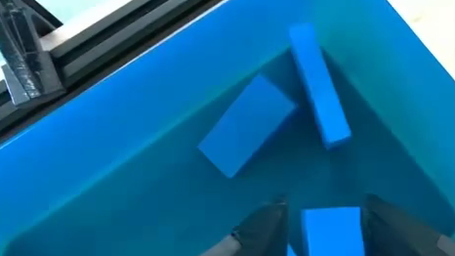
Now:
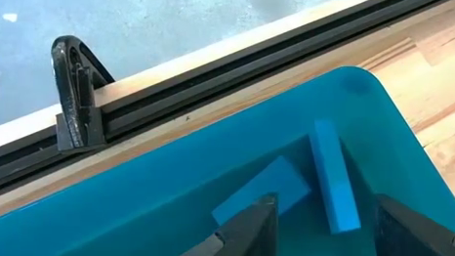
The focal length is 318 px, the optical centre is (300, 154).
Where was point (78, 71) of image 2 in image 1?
[12, 14]
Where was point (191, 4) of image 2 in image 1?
out of view
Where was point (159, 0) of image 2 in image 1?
out of view
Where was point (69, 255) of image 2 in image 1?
[61, 211]
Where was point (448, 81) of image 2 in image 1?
out of view
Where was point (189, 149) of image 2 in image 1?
[151, 75]
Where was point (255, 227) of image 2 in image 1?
on the gripper
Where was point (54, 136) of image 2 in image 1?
[6, 90]
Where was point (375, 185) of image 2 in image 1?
[365, 90]
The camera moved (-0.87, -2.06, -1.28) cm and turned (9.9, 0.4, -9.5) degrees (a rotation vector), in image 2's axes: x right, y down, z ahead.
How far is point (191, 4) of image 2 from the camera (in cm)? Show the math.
Match in image 1: out of view, so can't triangulate
Estimated depth ~ 107.8 cm
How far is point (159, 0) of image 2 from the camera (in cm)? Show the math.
Match in image 1: out of view, so can't triangulate
Estimated depth ~ 106.5 cm
